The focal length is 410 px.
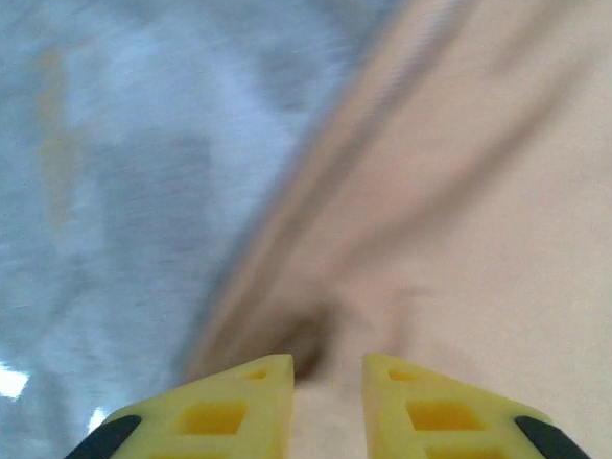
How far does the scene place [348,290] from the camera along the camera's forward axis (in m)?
0.138

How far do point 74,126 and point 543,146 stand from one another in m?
0.164

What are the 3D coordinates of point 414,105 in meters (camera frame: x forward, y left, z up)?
(0.137, -0.037, 0.042)

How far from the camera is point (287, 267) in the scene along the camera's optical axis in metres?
0.130

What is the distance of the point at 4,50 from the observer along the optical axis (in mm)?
99

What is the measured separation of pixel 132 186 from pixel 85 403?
6.2 centimetres

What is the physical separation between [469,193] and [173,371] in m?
0.117

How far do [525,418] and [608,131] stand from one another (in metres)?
0.163

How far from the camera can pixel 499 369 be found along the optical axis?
166 millimetres

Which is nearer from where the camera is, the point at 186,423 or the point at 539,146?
the point at 186,423

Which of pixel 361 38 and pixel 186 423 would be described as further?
pixel 361 38

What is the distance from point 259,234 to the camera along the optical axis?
0.412 feet

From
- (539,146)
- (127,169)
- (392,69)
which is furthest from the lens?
(539,146)

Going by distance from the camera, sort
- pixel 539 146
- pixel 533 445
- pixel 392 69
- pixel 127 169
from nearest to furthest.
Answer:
pixel 533 445, pixel 127 169, pixel 392 69, pixel 539 146

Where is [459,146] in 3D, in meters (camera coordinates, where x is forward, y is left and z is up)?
(0.146, -0.055, 0.030)

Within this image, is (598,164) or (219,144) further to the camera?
(598,164)

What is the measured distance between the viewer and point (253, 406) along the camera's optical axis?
0.226 feet

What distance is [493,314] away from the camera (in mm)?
162

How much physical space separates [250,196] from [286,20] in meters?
0.053

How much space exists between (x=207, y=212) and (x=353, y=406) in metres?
0.085

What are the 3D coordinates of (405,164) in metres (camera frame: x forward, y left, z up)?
(0.139, -0.034, 0.022)

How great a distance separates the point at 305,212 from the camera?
0.129 metres

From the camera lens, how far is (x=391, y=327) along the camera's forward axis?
0.146 metres
